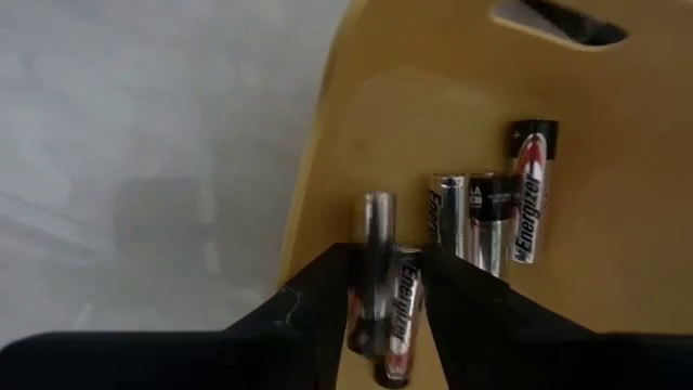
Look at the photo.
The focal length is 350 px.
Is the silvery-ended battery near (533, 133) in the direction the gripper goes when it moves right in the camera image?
yes
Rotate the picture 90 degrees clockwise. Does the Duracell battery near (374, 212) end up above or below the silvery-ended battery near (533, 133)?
above
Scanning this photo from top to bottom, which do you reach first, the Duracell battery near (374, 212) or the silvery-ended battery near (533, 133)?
the silvery-ended battery
